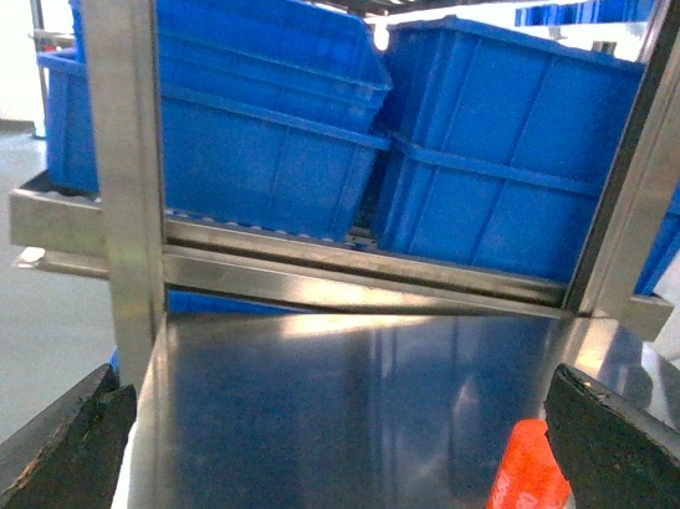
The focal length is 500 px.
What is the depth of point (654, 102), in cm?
57.2
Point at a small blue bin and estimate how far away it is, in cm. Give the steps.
Position in the image: (449, 206)
Endpoints: (473, 265), (496, 164)
Apparent size = √((496 - 473)² + (265 - 164)²) = 104 px
Real size ≈ 15.2 cm
Depth = focal length × real size / apparent size = 500 × 15.2 / 104 = 73.1 cm
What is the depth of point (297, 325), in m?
0.615
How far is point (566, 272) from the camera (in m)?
0.748
